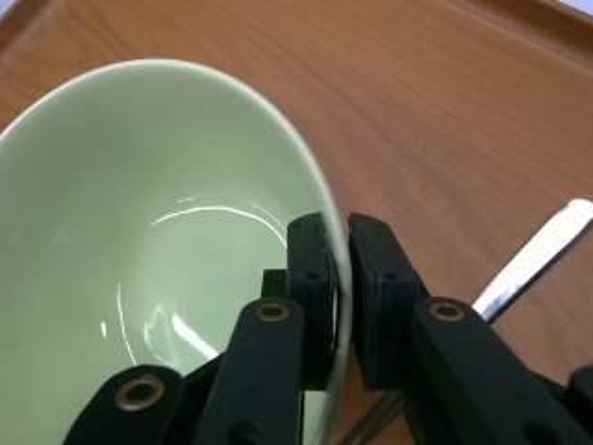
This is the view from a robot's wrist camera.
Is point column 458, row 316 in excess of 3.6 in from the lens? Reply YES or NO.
NO.

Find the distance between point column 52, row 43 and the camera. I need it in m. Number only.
0.230

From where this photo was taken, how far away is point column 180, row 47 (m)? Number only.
0.200

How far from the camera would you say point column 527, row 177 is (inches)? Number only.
5.4

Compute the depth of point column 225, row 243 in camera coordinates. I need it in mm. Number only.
142

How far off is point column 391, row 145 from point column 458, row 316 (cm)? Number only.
9.9

